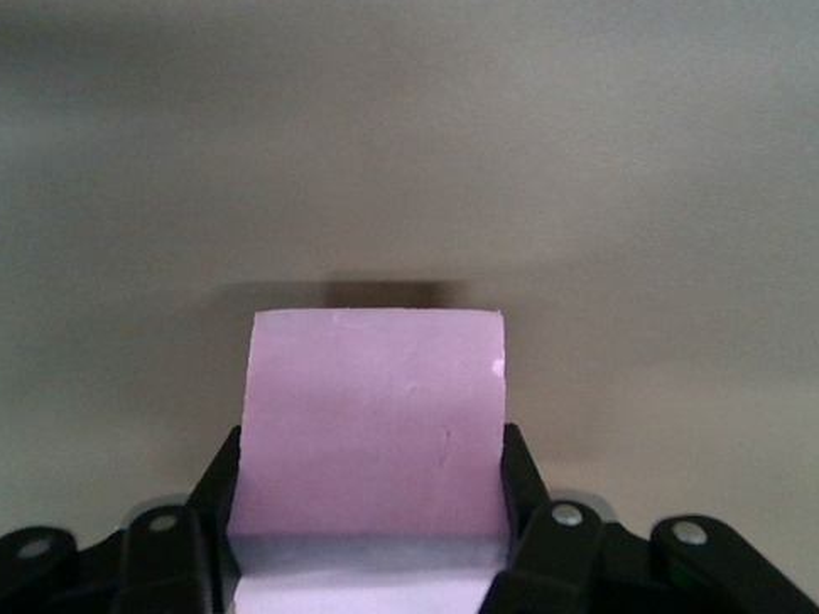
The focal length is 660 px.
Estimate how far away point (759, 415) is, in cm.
21.3
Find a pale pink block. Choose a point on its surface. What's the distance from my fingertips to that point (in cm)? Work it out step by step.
Where the fingertips would meet: at (378, 449), depth ≈ 16.4 cm
Pale pink block: at (374, 420), depth ≈ 13.3 cm
Ahead = object depth − fingertip depth = 13.3 − 16.4 = -3.1 cm
Right of the fingertips ≈ 0.1 cm
Down from the fingertips ≈ -1.7 cm
Distance = √(ahead² + right² + down²) = √((-3.1)² + 0.1² + (-1.7)²) = 3.5 cm
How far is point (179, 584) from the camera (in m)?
0.089
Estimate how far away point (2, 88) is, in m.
0.169
